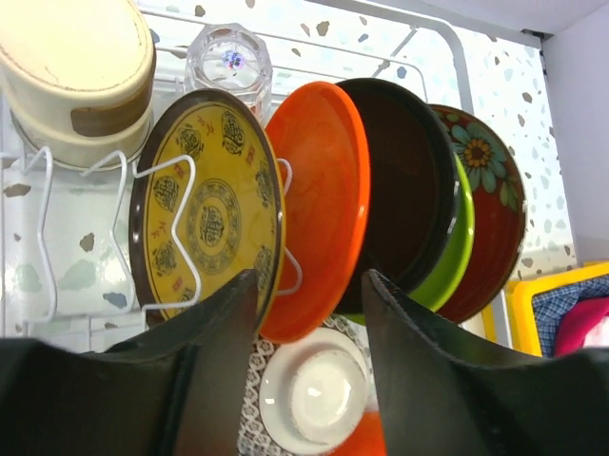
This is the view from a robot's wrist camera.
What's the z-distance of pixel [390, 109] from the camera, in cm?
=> About 21.7 centimeters from the camera.
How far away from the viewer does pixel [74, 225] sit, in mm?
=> Around 248 millimeters.
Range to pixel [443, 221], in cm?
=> Approximately 19.8 centimeters.
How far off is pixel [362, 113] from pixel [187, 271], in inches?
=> Just about 5.6 inches.
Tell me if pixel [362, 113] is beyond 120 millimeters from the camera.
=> Yes
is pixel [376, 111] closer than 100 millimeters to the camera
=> No
